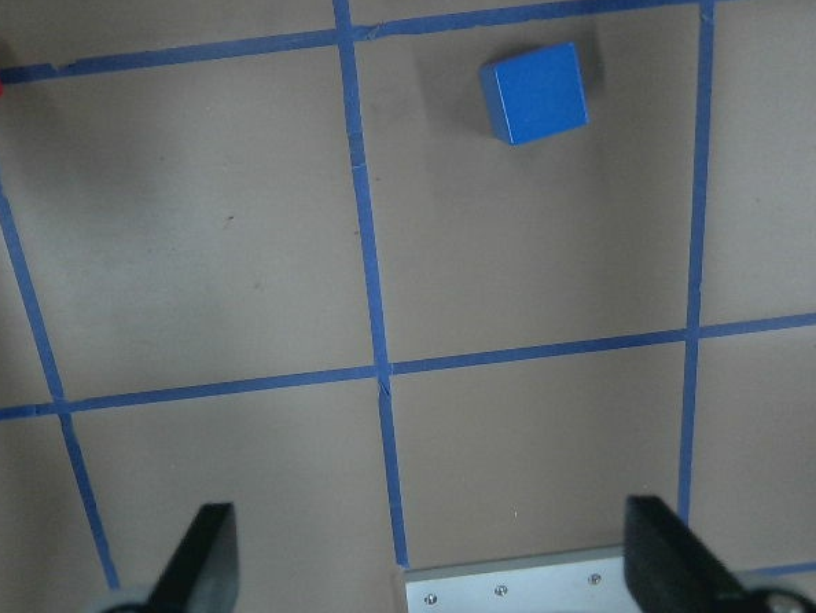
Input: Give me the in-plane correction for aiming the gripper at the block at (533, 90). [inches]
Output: 3.1 in to the right and 5.8 in up
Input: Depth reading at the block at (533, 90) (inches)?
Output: ~15.0 in
